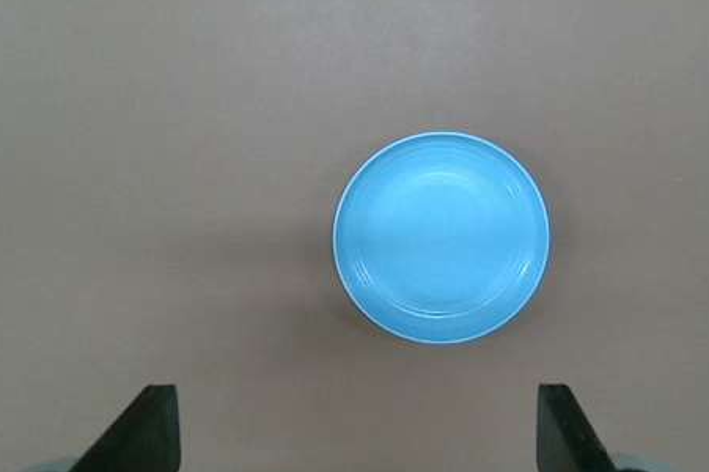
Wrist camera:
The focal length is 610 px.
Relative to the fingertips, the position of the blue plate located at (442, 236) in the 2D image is higher.
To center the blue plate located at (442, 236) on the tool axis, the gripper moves 51 mm right and 39 mm down.
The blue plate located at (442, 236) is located 412 mm from the end effector's fingertips.
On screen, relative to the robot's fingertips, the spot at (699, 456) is lower.
